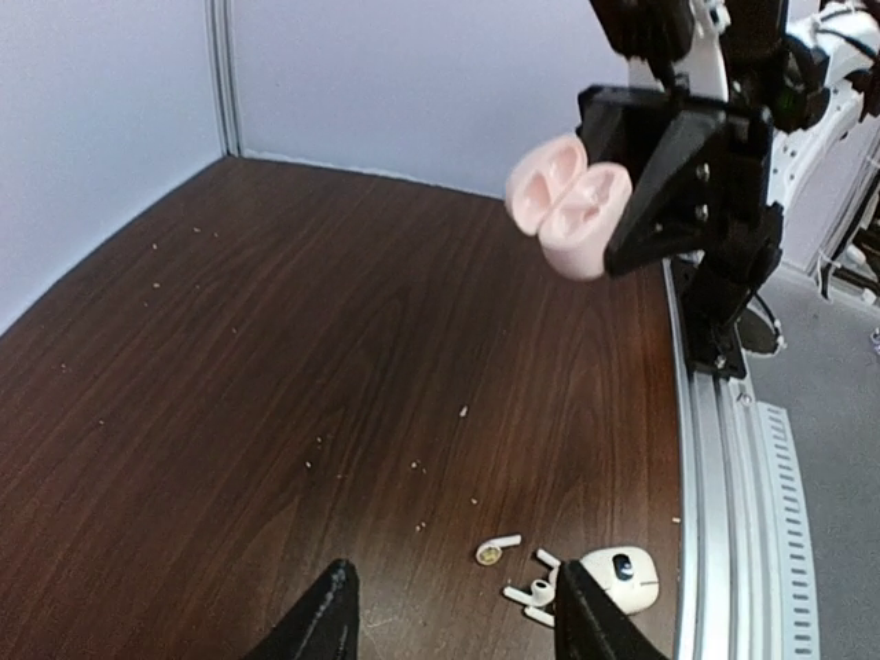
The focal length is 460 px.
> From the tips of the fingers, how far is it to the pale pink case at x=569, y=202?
My estimate: 13.5 cm.
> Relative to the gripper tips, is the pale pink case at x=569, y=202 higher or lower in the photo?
The pale pink case at x=569, y=202 is higher in the photo.
